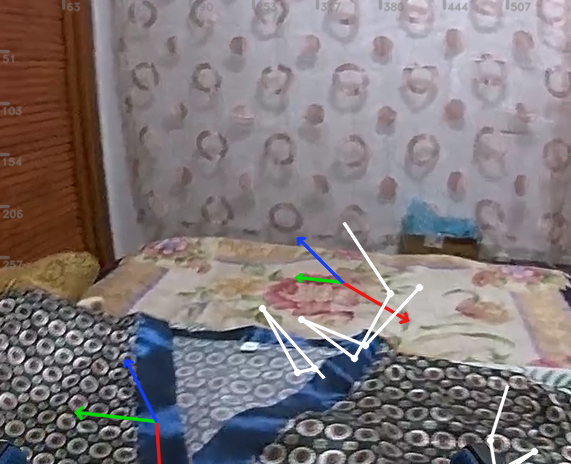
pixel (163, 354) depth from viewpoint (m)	0.4
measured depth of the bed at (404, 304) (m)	1.2
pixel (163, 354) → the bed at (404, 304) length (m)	0.9
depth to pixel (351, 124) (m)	2.1
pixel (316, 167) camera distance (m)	2.2
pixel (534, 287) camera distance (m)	1.3
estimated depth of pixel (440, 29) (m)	2.0
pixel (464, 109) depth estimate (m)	2.0
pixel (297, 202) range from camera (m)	2.3
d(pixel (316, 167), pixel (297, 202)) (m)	0.2
